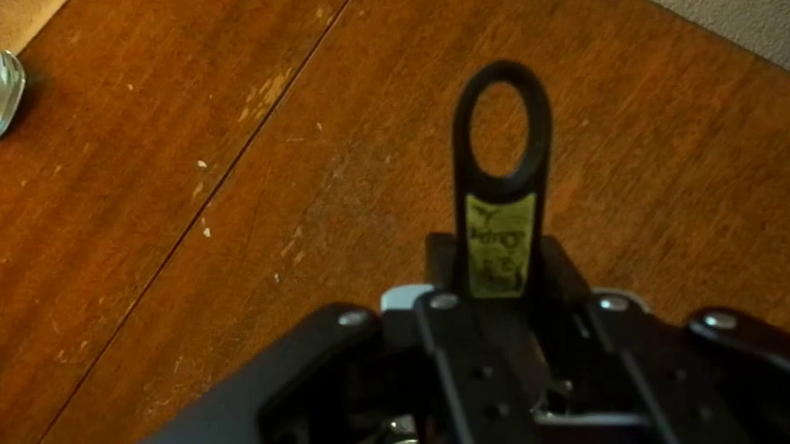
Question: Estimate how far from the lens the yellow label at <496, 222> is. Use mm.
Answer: It's about 149 millimetres away.

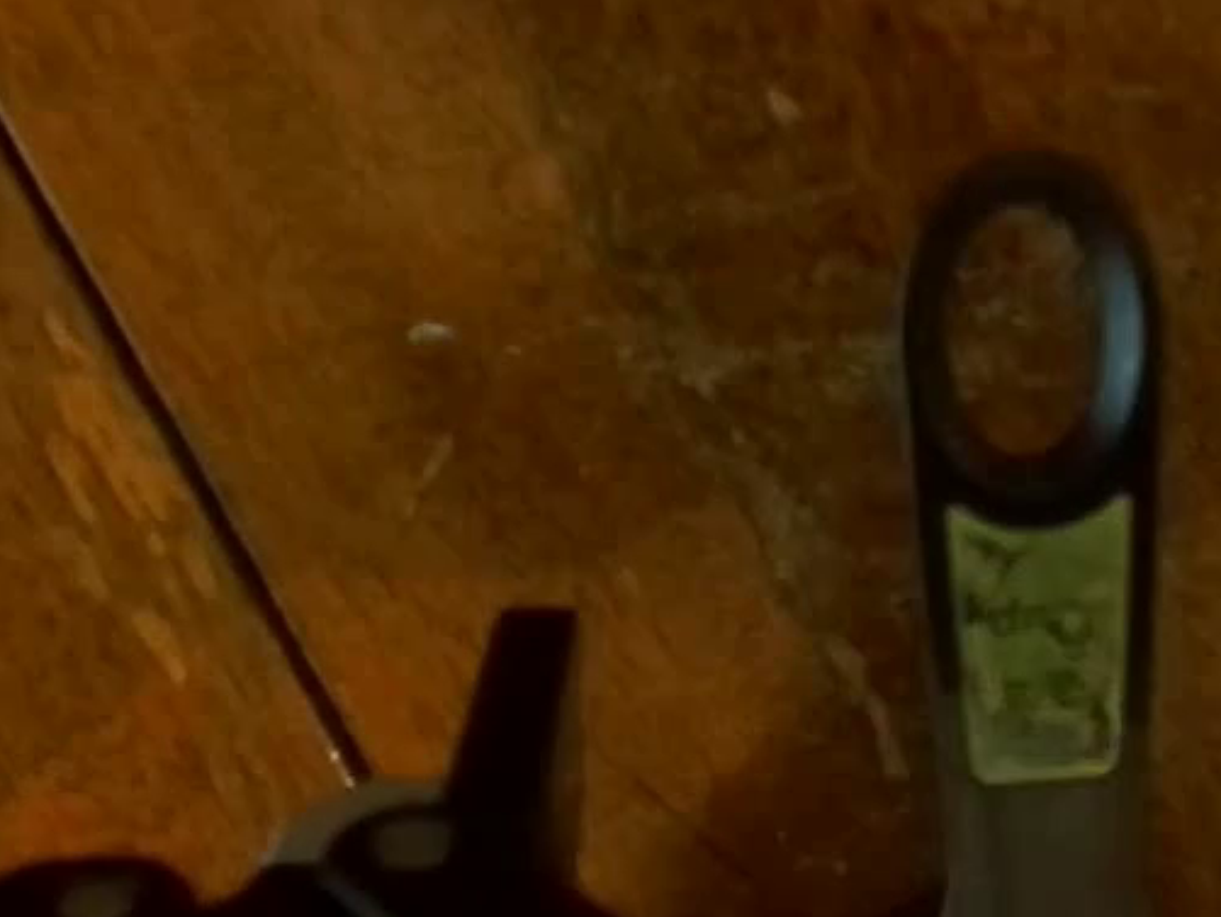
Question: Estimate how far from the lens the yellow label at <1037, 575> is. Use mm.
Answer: It's about 161 millimetres away.

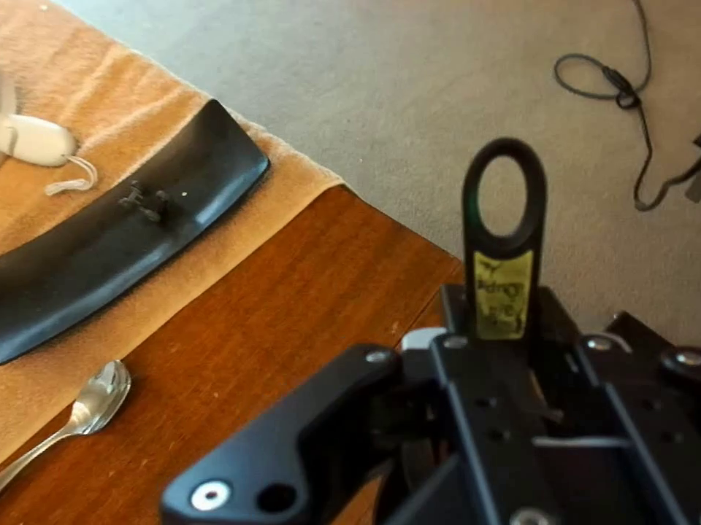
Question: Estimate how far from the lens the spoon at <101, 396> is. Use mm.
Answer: It's about 393 millimetres away.

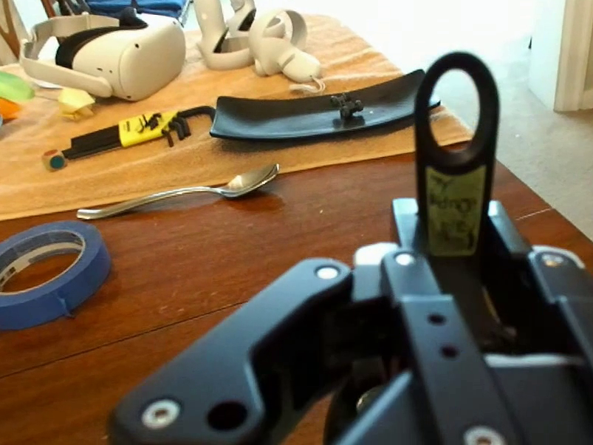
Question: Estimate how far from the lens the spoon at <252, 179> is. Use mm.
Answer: It's about 540 millimetres away.

